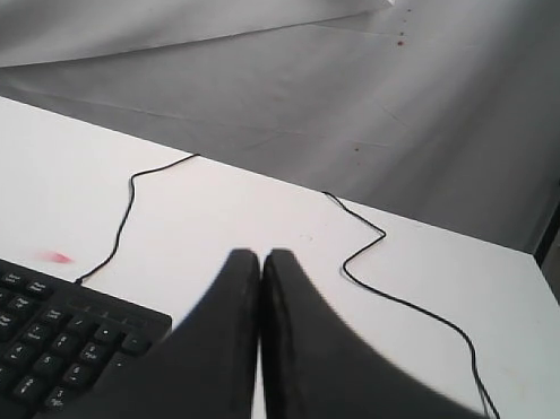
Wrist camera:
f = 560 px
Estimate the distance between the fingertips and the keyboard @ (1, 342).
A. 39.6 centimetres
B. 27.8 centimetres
B. 27.8 centimetres
